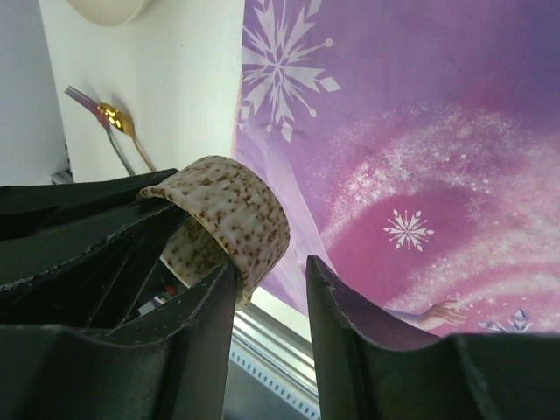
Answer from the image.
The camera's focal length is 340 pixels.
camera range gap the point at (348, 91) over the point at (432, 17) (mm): 51
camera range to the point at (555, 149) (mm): 221
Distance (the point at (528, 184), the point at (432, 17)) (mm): 132
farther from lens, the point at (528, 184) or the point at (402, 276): point at (402, 276)
